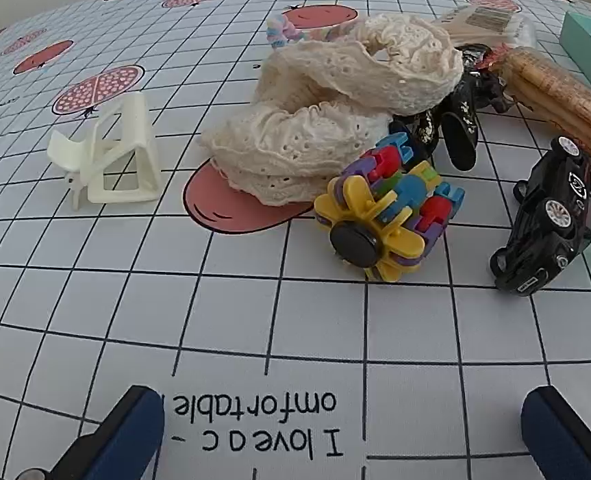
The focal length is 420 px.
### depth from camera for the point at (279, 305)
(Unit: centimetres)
14.1

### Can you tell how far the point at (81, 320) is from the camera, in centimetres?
14.5

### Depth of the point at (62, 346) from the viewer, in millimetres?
137

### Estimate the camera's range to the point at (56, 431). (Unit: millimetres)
115

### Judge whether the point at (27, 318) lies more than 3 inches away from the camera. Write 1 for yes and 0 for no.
1

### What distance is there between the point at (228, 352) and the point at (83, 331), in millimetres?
59

